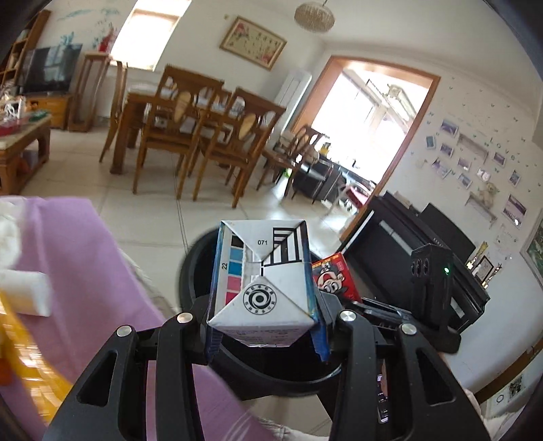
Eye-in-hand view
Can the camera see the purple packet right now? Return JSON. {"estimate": false}
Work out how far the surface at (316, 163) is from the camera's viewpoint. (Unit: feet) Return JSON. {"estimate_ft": 10.1}
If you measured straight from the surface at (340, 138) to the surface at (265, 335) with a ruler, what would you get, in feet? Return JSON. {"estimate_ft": 15.8}
